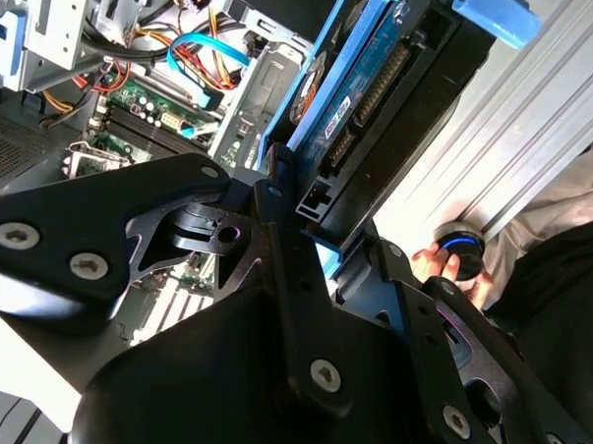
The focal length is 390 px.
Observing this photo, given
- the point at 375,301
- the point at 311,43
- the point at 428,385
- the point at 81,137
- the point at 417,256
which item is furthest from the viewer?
the point at 417,256

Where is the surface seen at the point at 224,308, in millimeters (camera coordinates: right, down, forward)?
(-14, 17, 75)

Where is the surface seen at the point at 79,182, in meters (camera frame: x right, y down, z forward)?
(-0.047, -0.009, 0.082)

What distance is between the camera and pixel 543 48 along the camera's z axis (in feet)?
1.309

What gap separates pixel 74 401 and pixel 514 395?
90mm

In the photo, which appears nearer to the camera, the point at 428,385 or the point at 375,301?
the point at 428,385

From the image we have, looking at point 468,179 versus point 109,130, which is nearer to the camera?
point 109,130

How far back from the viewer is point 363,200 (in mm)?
122

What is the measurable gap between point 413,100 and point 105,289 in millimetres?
87

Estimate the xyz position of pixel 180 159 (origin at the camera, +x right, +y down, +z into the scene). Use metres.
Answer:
(-0.032, -0.017, 0.106)

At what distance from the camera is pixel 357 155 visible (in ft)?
0.377

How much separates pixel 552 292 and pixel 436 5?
76.4cm

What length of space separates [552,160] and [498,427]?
0.467m

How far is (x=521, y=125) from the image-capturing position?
1.451 feet

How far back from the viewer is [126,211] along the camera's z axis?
82 millimetres

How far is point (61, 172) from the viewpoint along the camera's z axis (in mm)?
456

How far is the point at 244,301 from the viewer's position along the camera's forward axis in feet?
0.260

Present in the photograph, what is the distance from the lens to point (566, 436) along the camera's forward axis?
0.271 feet

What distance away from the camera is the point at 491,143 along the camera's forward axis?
1.496 ft

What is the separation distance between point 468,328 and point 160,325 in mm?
466

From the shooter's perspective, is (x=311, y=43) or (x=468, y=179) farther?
(x=468, y=179)

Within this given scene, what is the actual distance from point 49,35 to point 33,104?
0.765 ft

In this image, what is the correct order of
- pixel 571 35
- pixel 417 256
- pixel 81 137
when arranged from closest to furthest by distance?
1. pixel 571 35
2. pixel 81 137
3. pixel 417 256
